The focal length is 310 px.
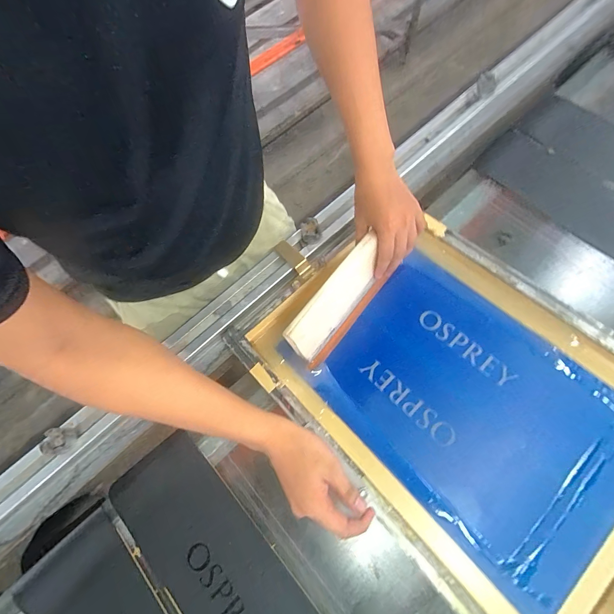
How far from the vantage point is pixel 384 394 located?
1.494 ft

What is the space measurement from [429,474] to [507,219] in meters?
0.448

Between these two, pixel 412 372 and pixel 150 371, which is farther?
pixel 412 372

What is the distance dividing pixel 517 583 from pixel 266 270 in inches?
20.50

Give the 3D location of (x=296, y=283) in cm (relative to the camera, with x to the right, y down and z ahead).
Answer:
(-1.9, -3.8, 52.0)

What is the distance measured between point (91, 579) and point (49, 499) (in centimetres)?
12.6

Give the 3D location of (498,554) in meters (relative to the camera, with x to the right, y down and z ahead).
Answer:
(0.220, 0.285, 0.358)

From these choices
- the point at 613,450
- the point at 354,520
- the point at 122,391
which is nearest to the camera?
the point at 122,391

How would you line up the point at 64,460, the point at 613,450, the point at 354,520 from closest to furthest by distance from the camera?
the point at 354,520
the point at 613,450
the point at 64,460

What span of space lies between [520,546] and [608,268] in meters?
0.442

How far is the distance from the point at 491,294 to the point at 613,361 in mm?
165

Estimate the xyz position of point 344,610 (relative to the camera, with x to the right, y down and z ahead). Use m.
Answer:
(0.046, 0.378, 0.384)

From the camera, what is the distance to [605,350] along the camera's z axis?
41.7cm

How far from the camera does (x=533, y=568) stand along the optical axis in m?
0.349

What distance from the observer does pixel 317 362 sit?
0.471 metres

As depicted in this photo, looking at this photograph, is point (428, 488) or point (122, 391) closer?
point (122, 391)

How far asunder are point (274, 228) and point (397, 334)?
11.30 inches

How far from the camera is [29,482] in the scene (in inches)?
17.44

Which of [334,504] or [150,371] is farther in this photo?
[334,504]

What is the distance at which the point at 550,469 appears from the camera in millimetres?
390

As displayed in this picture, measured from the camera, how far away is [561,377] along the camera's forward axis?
0.429m

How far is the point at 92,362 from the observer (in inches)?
10.85

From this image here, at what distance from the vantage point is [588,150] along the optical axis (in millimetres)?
643
